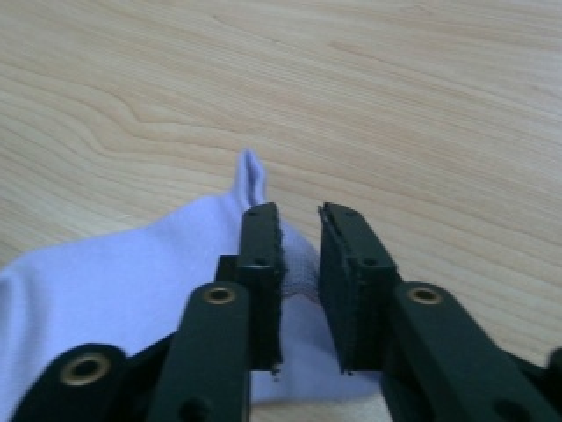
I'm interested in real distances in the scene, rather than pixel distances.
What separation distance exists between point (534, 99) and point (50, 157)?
0.256m

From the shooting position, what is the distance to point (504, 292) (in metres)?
0.144

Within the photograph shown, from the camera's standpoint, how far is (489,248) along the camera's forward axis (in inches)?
6.11

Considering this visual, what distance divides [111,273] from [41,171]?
8.1cm

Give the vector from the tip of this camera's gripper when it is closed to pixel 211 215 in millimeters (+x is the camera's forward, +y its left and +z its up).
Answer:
(49, 34, 5)

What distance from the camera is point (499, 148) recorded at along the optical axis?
185 millimetres

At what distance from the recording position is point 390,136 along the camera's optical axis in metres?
0.193

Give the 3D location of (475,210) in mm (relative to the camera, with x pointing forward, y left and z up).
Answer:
(166, -83, 0)

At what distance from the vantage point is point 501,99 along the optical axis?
20.4 cm

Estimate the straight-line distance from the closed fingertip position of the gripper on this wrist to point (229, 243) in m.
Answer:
0.050

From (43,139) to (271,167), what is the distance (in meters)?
0.130

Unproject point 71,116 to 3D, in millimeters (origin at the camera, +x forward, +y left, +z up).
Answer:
(215, 121, 54)

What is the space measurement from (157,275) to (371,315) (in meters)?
0.102

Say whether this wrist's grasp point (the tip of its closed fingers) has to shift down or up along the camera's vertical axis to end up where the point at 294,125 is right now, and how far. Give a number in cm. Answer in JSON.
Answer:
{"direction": "up", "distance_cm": 5.1}

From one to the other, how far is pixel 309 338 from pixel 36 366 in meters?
0.099

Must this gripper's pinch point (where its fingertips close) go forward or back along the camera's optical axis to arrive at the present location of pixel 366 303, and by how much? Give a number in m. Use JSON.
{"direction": "back", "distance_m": 0.039}

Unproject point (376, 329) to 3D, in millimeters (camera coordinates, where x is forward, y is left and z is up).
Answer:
(74, -18, -23)

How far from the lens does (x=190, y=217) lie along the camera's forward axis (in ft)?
0.535

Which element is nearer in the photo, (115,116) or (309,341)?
(309,341)

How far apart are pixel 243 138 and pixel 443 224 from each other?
10.4cm

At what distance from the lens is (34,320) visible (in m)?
0.141

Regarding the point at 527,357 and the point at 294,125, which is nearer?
the point at 527,357

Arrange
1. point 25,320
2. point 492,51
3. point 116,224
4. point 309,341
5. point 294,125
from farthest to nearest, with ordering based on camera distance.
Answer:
point 492,51 → point 294,125 → point 116,224 → point 25,320 → point 309,341

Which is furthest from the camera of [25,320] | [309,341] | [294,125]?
[294,125]

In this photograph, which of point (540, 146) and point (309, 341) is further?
point (540, 146)

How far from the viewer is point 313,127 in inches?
7.85

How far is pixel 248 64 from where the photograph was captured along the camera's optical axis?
0.766ft
